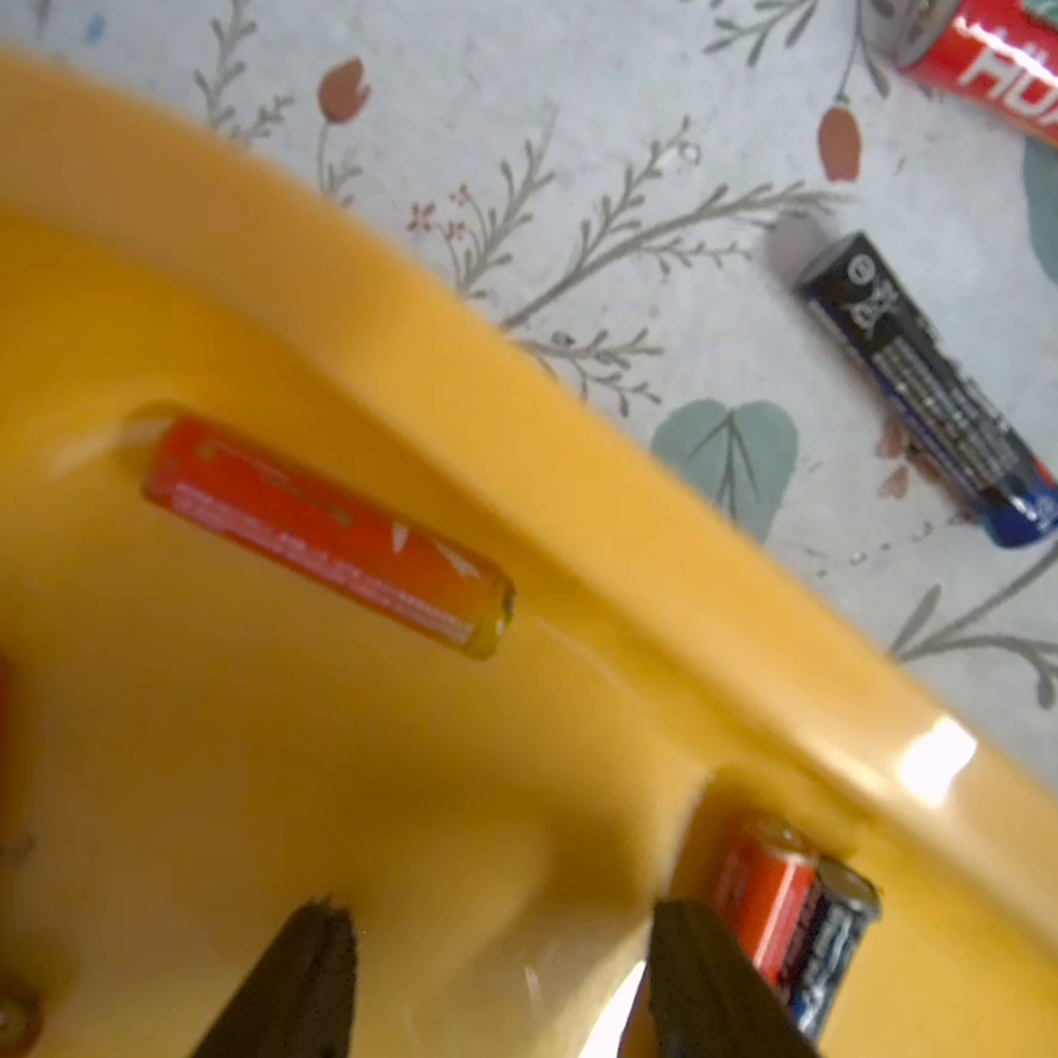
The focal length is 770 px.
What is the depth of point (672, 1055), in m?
0.081
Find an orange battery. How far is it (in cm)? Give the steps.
Position in the image: (227, 483)
Opposite edges: (156, 449), (506, 622)
Apparent size = sqrt((506 - 156)^2 + (622 - 449)^2) = 390 px
Real size: about 4.3 cm
Depth = focal length * real size / apparent size = 770 * 4.3 / 390 = 8.5 cm
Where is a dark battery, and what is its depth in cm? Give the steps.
Position in the image: (853, 293)
Opposite edges: (823, 254), (1043, 537)
Apparent size = sqrt((1043 - 823)^2 + (537 - 254)^2) = 358 px
Real size: about 4.2 cm
Depth = focal length * real size / apparent size = 770 * 4.2 / 358 = 9.0 cm
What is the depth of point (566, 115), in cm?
8.9
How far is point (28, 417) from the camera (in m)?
0.086
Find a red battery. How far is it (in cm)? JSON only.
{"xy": [1005, 40], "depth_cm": 8.5}
